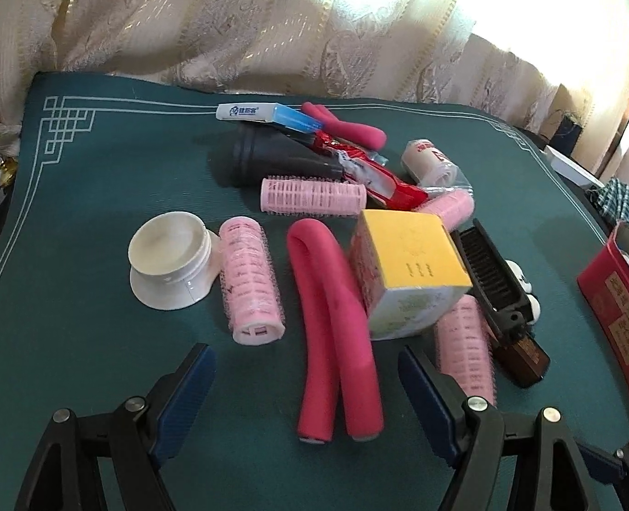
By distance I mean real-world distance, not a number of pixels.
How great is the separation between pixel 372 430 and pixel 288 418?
4.2 centimetres

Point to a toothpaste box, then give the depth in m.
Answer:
[255, 112], 0.180 m

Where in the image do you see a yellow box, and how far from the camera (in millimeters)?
(411, 268), 110 millimeters

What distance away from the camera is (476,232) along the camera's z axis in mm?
170

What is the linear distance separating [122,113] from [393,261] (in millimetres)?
346

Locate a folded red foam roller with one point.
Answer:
[329, 314]

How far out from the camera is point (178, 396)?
7.4 cm

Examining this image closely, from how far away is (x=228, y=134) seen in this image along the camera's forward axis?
27.1 centimetres

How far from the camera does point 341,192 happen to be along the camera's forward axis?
0.617 ft

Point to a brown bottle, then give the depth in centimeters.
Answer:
(527, 355), 12.1 centimeters

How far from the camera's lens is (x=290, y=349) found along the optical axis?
0.138 metres

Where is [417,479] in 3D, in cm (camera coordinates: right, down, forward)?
(5.1, 10.6, 9.7)

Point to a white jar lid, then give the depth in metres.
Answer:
[168, 259], 0.142 metres

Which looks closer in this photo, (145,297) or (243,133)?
(145,297)

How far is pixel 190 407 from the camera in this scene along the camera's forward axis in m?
0.080

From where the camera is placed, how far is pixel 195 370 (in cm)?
9.0

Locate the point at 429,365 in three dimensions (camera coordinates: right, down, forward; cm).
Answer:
(4.2, 4.0, 9.1)

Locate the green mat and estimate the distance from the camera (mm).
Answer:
(71, 203), 192 mm

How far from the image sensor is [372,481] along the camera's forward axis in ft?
0.318

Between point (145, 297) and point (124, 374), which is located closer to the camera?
point (124, 374)

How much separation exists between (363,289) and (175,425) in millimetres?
91

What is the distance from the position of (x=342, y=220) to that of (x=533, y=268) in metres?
0.175

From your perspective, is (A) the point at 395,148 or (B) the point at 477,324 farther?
(A) the point at 395,148
